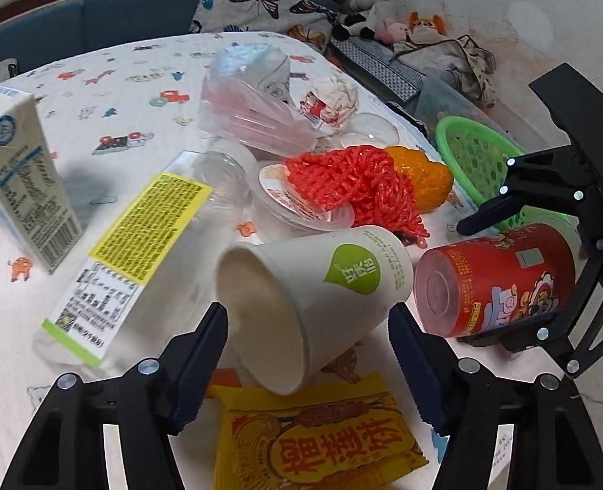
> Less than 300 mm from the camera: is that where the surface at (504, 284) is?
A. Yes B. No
A
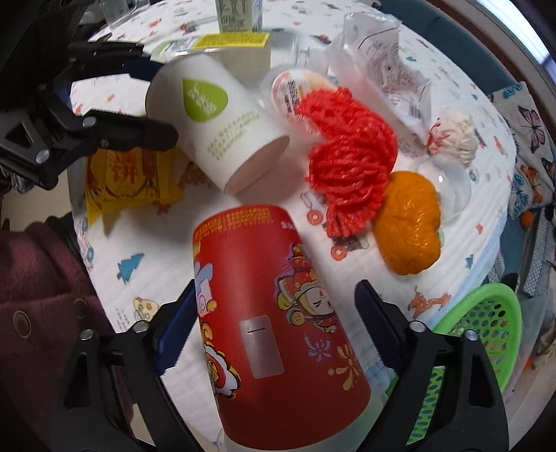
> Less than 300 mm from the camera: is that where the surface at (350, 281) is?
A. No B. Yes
B
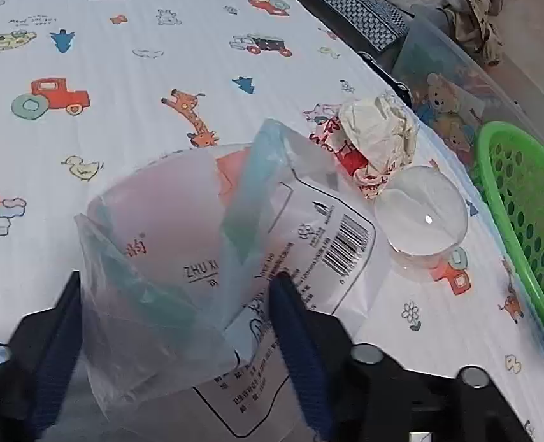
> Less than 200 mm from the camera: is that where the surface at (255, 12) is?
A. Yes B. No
B
